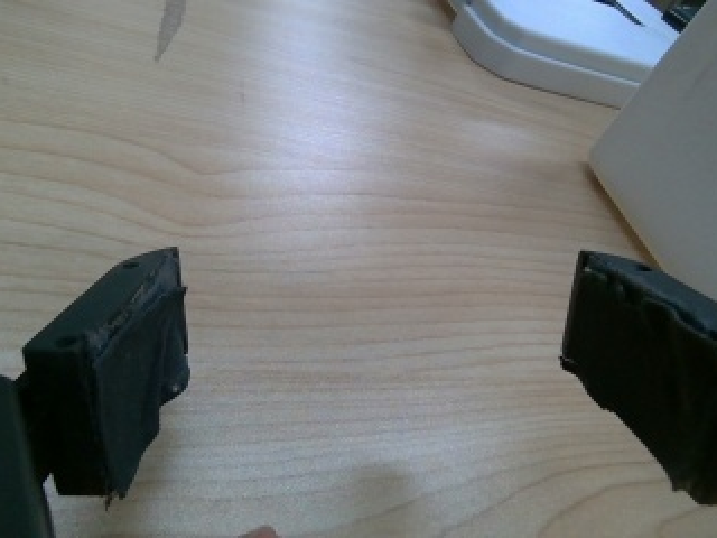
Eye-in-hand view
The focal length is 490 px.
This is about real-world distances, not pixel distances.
Based on this photo, what's the distance between the spot at pixel [415, 155] and the spot at pixel [415, 418]?
12.4 cm.

At what distance from the camera does the spot at pixel [54, 36] appear?
18.2 cm.

What's the z-distance of the spot at pixel [415, 155] from the camera?
21.6 cm.

What distance is there between the spot at pixel [157, 263] and the spot at pixel [252, 335]?
5.2 cm.

which one closer to camera, the spot at pixel [50, 59] or the spot at pixel [252, 335]?
The spot at pixel [252, 335].

Along the viewing direction, how far away is the spot at pixel [415, 418]?
13.1 cm.

Which is nearer to us in this shot, the spot at pixel [157, 263] or the spot at pixel [236, 462]?
The spot at pixel [157, 263].

Measure the straight-line distance from the spot at pixel [236, 462] to the spot at pixel [54, 36].
17.9 cm.

